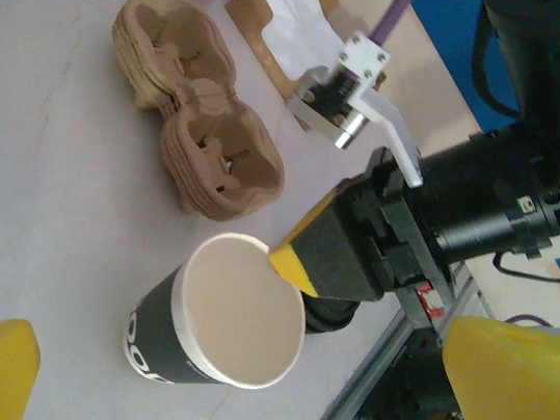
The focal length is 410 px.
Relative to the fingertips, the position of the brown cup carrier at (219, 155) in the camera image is higher.
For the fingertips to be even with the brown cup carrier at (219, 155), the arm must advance 300 millimetres.
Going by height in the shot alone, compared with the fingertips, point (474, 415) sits lower.
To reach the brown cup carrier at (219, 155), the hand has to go left.
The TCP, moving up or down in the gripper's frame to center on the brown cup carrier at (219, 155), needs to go 72 millimetres down.
